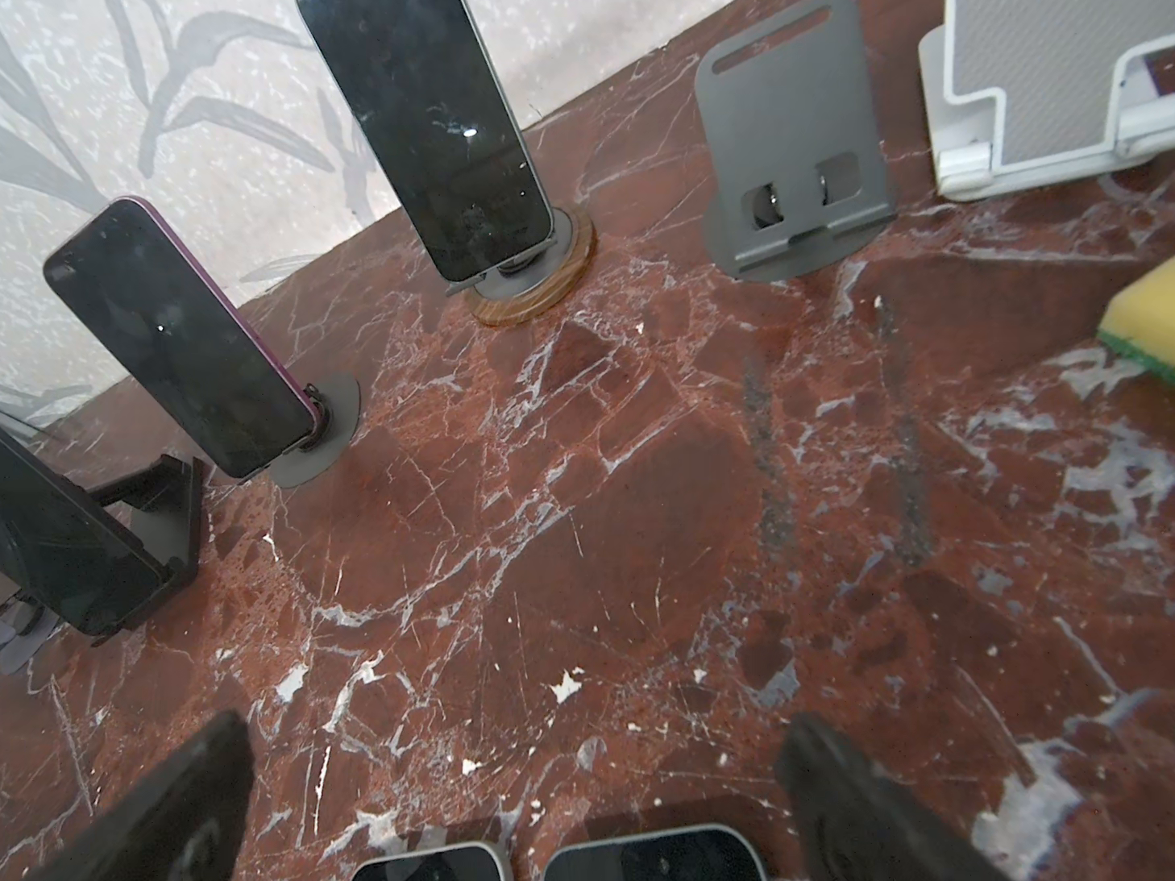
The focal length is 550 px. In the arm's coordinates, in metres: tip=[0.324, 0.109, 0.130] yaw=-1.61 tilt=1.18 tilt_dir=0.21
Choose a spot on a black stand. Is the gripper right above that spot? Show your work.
Black stand: at (175, 518)
Where the gripper would land: (692, 794)
Error right in the picture ≈ -0.346 m
Error up in the picture ≈ 0.181 m
Picture right, in the arm's axes = (cos(yaw), sin(yaw)) = (cos(-1.61), sin(-1.61)) = (-0.039, -0.999)
Picture up, in the arm's axes = (-sin(yaw), cos(yaw)) = (0.999, -0.039)
Move = error right × picture right + error up × picture up = -0.346 × (-0.039, -0.999) + 0.181 × (0.999, -0.039) = (0.194, 0.339) m
New position = tip + move = (0.324, 0.109) + (0.194, 0.339) = (0.518, 0.448) m
Distance to move = √(0.194² + 0.339²) = 0.391 m
Lined up (within 0.02 m)? 0.391 ≥ 0.02, so no
